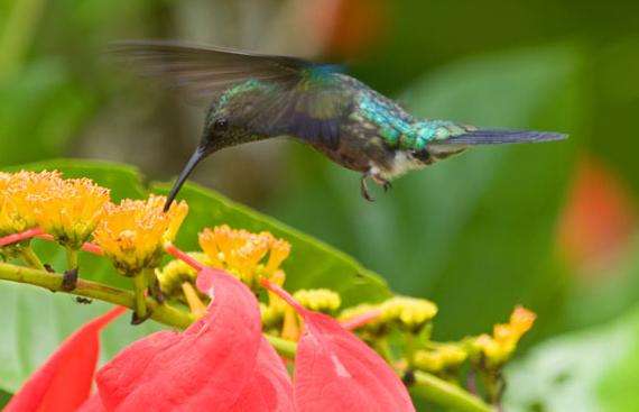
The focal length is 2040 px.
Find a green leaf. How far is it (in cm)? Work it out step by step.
Location: (302, 254)
Endpoints: (151, 186), (387, 296)
Size in pixels = √((387 − 151)² + (296 − 186)²) = 260 px
Actual size ≈ 5.8 cm
Depth = focal length × actual size / size in pixels = 2040 × 5.8 / 260 = 45.5 cm
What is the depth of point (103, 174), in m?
0.452
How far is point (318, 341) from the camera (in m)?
0.384
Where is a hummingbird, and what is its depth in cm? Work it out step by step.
Location: (309, 111)
Endpoints: (118, 51), (562, 138)
Size in pixels = √((562 − 118)² + (138 − 51)²) = 452 px
Actual size ≈ 9.8 cm
Depth = focal length × actual size / size in pixels = 2040 × 9.8 / 452 = 44.2 cm
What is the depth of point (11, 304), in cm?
46.8
